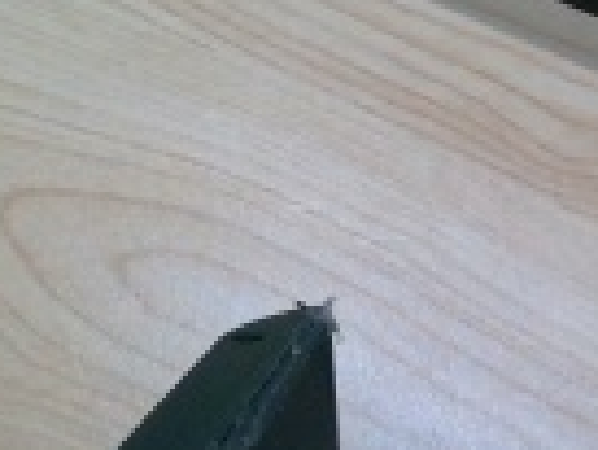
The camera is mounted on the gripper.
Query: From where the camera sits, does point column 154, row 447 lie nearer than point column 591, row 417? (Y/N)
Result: Y
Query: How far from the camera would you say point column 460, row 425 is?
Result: 5.0 in
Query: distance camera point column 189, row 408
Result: 3.1 in
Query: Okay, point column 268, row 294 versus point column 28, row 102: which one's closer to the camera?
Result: Point column 268, row 294
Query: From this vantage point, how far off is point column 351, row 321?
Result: 5.5 in
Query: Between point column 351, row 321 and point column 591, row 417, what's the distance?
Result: 1.5 in
